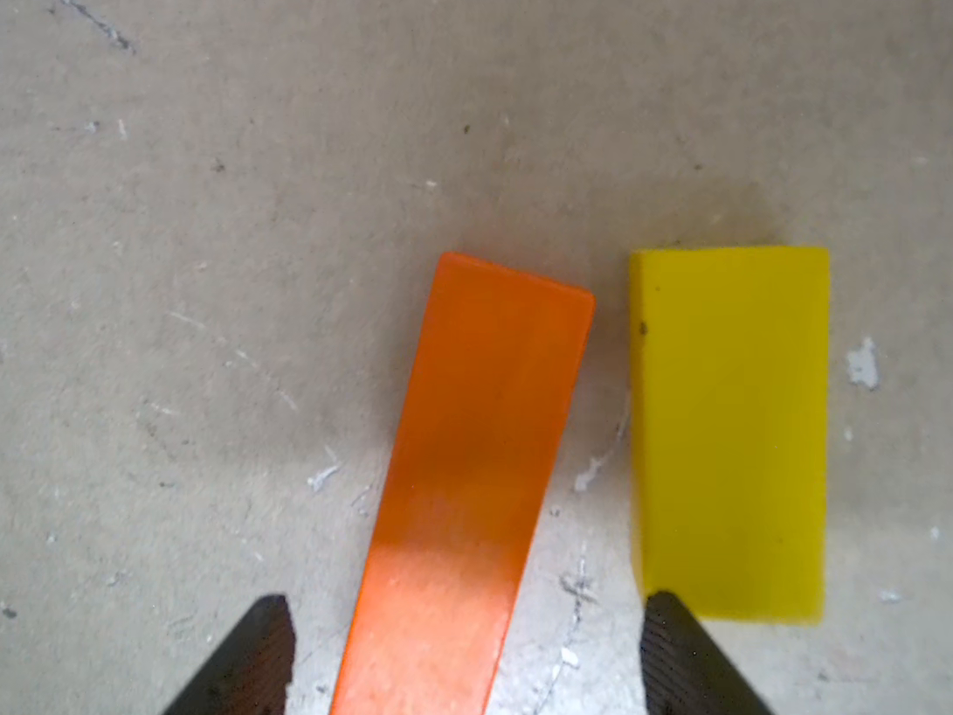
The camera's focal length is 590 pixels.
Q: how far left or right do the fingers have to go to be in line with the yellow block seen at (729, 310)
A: right 44 mm
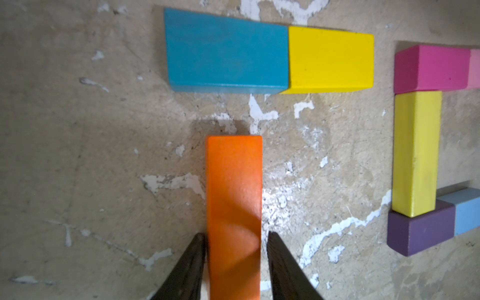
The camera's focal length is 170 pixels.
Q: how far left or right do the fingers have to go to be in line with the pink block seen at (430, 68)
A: right 137 mm
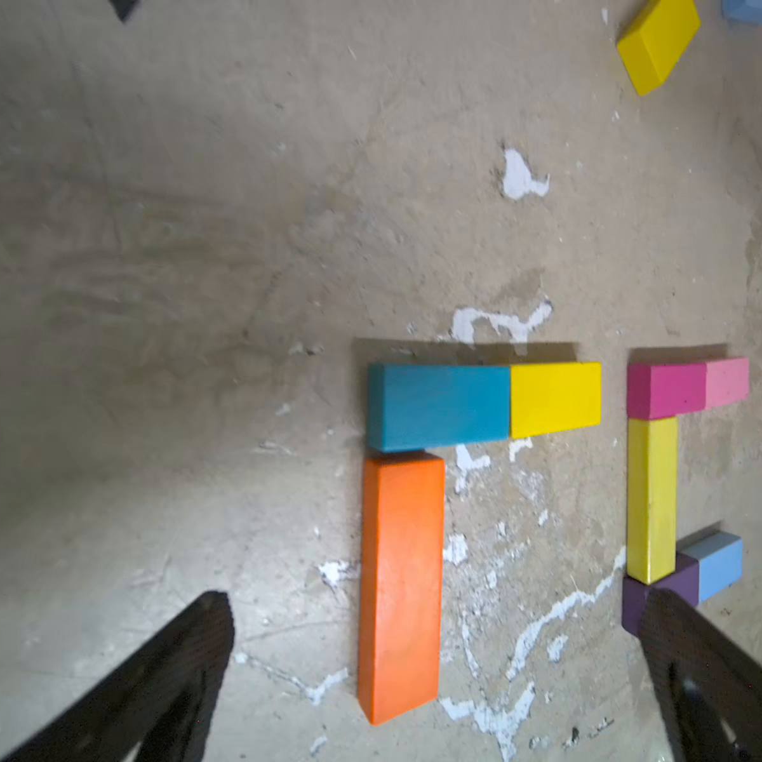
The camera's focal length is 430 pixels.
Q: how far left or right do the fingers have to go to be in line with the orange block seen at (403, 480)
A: left 15 mm
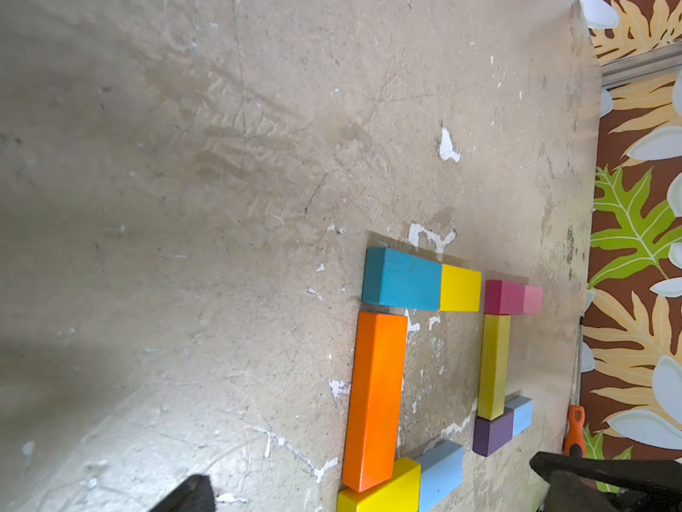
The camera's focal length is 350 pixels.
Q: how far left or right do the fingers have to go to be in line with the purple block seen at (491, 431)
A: right 95 mm
